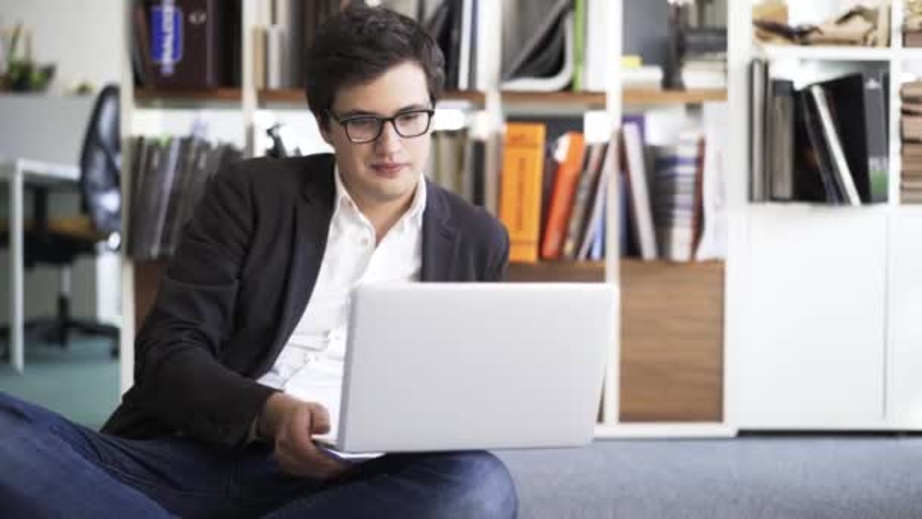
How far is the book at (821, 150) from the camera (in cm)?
265.2
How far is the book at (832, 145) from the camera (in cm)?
263.9
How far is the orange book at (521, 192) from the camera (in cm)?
260.5
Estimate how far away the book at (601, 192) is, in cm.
265.0
